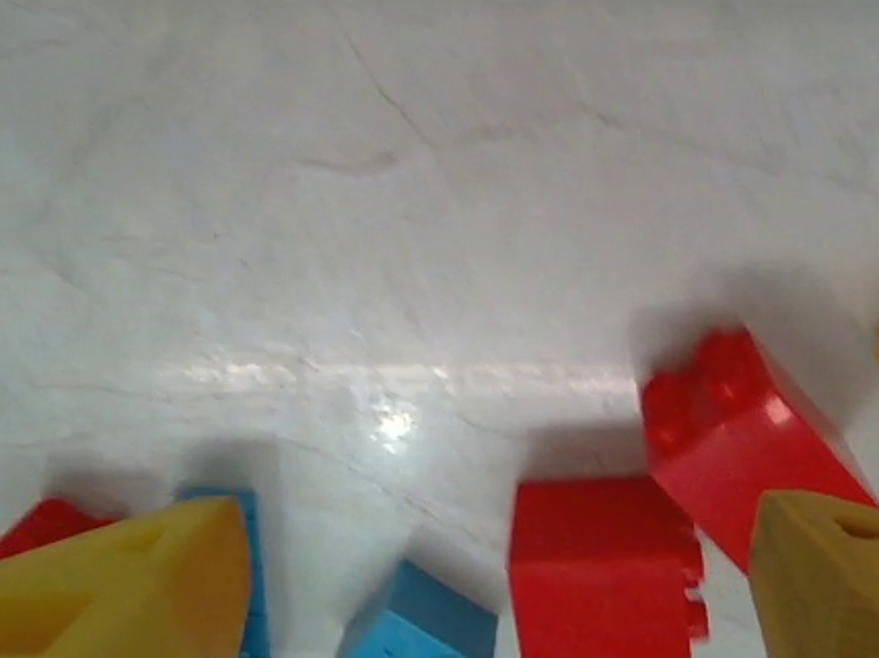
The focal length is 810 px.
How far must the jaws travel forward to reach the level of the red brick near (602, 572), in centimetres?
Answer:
around 5.7cm
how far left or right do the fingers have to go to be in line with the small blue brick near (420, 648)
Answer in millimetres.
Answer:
18mm left
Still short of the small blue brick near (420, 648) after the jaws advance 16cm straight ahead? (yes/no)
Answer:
no
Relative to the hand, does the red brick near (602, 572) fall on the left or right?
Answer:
right
